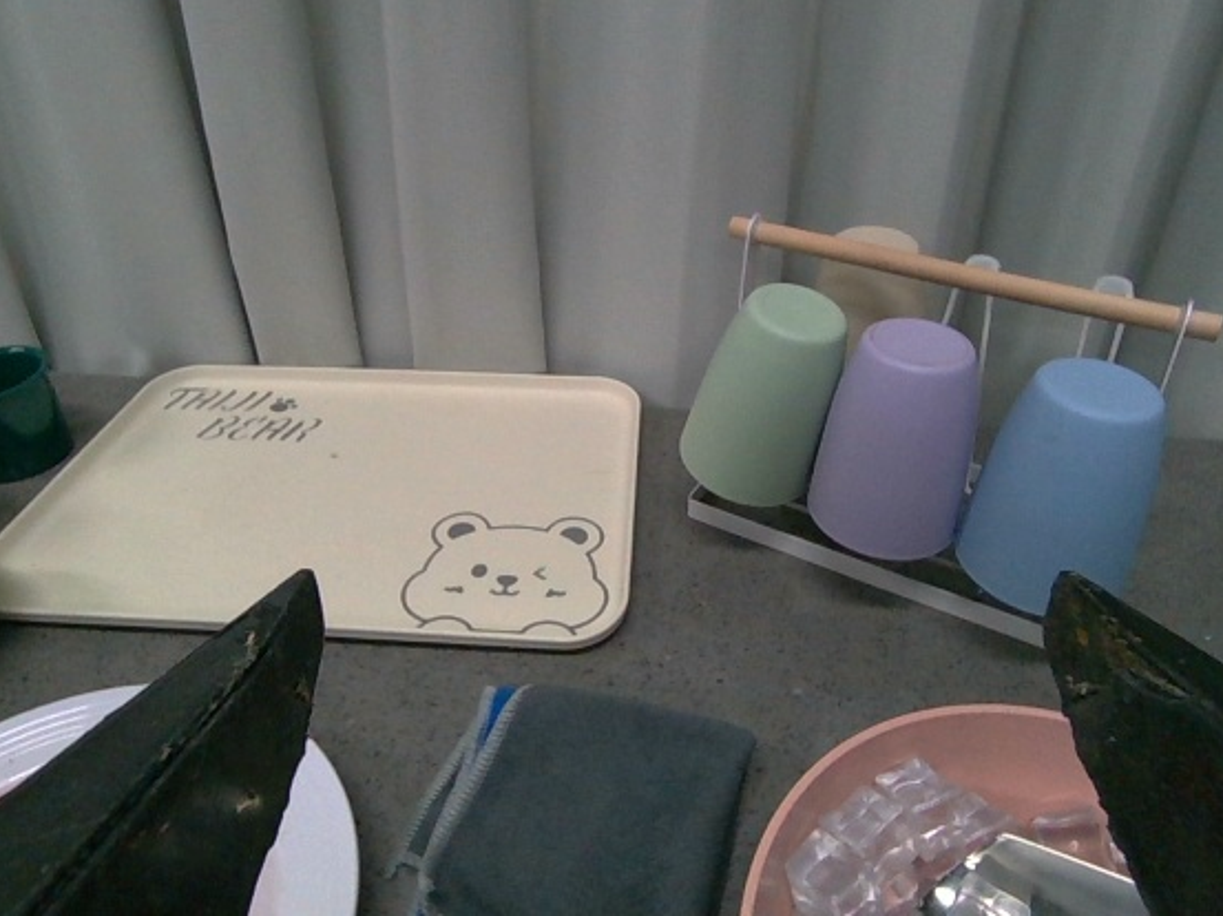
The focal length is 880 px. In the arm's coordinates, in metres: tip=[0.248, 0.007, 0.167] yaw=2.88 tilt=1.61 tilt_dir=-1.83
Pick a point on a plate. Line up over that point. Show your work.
Plate: at (310, 870)
Where the gripper would land: below the picture
Offset right in the picture ≈ -0.129 m
Offset up in the picture ≈ 0.141 m
Picture right, in the arm's axes = (cos(yaw), sin(yaw)) = (cos(2.88), sin(2.88)) = (-0.966, 0.259)
Picture up, in the arm's axes = (-sin(yaw), cos(yaw)) = (-0.259, -0.966)
Move = offset right · picture right + offset up · picture up = -0.129 · (-0.966, 0.259) + 0.141 · (-0.259, -0.966) = (0.088, -0.170) m
New position = tip + move = (0.248, 0.007) + (0.088, -0.170) = (0.336, -0.163) m
Length of the move = √(0.088² + (-0.170)²) = 0.191 m
Lined up before moving (within 0.02 m)? 0.191 ≥ 0.02, so no
